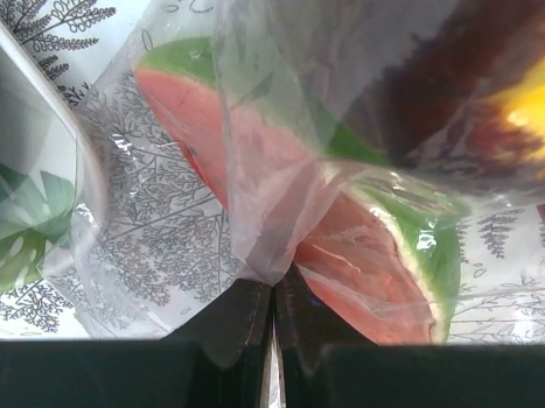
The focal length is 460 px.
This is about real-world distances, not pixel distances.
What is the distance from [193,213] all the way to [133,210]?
0.82 inches

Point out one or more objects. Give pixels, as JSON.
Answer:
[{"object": "zip-top bag", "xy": [299, 121]}]

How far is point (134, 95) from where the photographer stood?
13.3 cm

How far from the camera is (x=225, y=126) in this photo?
0.13 m

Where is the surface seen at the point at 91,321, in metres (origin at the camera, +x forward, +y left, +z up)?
(0.199, 0.079, -0.051)

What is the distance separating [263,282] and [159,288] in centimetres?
8.4

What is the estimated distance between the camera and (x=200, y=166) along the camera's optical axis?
14.2 cm

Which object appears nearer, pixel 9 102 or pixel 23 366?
pixel 23 366

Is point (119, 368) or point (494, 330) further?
point (494, 330)

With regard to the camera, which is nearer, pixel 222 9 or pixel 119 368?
pixel 119 368

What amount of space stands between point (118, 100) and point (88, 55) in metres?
0.01

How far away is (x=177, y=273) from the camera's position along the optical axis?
0.587 ft

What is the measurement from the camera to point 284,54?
126mm

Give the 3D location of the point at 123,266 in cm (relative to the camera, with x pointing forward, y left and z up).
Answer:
(17.7, 5.8, -2.4)

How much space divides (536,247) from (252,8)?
13.0 centimetres

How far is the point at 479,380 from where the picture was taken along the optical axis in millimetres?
32

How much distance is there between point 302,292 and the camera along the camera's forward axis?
4.20 inches

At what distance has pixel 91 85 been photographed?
0.13 metres
